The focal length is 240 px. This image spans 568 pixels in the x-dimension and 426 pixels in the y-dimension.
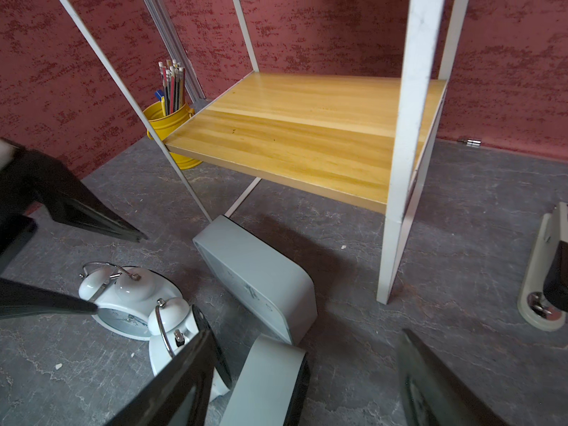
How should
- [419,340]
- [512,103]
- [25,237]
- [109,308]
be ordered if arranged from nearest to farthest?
[419,340] → [25,237] → [109,308] → [512,103]

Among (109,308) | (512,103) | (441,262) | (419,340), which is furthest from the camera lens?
(512,103)

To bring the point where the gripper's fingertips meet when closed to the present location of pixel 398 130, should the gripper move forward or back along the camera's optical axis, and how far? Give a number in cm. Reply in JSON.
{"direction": "forward", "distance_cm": 3.0}

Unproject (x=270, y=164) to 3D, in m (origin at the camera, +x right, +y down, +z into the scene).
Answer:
(-0.012, -0.044, 0.233)

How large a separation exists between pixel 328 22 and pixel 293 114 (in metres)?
0.297

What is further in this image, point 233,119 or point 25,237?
point 233,119

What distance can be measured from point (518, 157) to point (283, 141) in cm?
40.7

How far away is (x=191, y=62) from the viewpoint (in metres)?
0.776

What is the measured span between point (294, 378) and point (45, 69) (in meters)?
0.784

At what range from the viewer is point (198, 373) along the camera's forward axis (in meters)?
0.086

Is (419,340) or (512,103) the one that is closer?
(419,340)

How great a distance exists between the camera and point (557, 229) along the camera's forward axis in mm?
247

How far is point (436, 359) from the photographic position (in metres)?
0.075

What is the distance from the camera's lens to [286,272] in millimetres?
225

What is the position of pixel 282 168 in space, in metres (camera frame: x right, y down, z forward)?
(0.000, -0.039, 0.224)

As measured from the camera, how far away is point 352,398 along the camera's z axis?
237 mm

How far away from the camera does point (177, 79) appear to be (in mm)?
457

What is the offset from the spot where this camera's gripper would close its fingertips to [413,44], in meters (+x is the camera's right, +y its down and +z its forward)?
(0.048, -0.116, 0.001)

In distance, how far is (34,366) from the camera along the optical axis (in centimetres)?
34.3

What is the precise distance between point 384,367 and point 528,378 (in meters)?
0.130

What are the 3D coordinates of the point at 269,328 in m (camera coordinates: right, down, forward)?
(-0.015, 0.128, 0.291)

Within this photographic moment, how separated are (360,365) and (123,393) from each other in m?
0.273

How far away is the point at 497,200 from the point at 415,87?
1.116 feet

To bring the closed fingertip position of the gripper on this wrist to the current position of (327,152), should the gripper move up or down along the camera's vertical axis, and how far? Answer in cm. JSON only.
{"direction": "up", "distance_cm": 10.3}

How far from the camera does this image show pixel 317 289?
31.6 centimetres

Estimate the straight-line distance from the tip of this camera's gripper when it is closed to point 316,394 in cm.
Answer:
19.8
